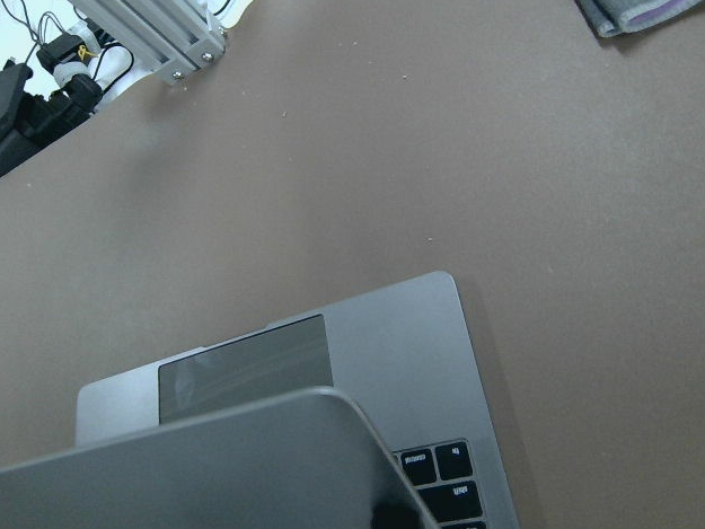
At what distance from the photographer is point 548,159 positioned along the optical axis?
0.987ft

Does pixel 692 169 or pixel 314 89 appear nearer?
pixel 692 169

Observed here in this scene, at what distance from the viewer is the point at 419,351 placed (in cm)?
29.2

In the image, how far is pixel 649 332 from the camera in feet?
0.831

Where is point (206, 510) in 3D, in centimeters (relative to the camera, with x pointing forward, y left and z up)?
(17.6, 4.9, -8.3)

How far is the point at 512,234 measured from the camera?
11.71 inches

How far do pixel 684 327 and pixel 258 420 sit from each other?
8.24 inches

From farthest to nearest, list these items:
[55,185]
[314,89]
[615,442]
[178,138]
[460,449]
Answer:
1. [55,185]
2. [178,138]
3. [314,89]
4. [460,449]
5. [615,442]

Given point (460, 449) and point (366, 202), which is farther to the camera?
point (366, 202)

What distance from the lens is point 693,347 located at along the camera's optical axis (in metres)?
0.244

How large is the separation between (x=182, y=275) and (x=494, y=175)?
24.2cm

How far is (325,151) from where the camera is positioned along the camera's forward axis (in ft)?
1.232

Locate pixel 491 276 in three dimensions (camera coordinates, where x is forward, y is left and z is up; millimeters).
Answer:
(295, -78, -7)

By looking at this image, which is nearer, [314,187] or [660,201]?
[660,201]

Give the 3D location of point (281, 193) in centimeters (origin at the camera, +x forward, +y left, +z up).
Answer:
(38.2, 5.2, 5.2)

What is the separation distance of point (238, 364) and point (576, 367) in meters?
0.205

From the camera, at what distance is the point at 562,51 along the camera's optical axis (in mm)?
317

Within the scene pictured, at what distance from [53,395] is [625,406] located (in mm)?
417

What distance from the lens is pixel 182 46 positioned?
43.8cm

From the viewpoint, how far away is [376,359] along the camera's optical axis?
0.990ft

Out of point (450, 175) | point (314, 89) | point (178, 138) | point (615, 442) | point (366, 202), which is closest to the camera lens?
point (615, 442)

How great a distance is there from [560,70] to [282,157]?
0.197m

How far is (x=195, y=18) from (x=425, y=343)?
0.324m
